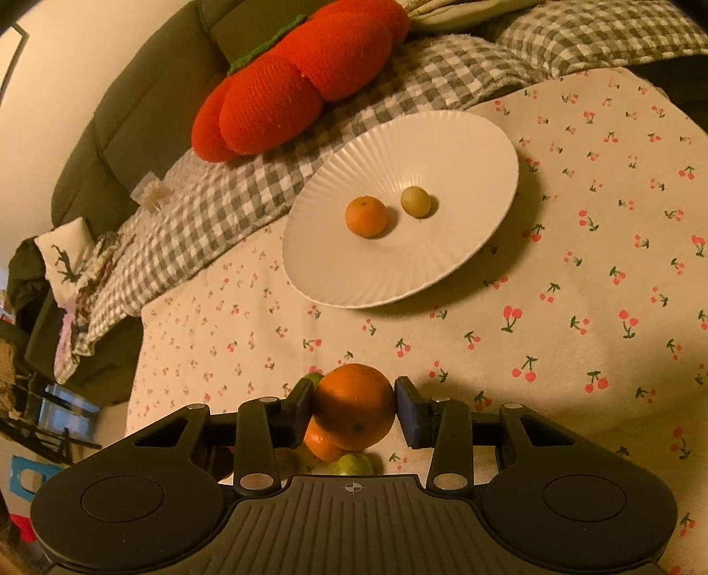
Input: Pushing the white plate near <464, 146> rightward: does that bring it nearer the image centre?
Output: No
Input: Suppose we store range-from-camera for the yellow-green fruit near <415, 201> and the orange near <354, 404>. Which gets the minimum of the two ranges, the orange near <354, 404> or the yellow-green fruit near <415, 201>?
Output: The orange
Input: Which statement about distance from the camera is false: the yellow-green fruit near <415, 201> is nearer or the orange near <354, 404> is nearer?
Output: The yellow-green fruit is nearer
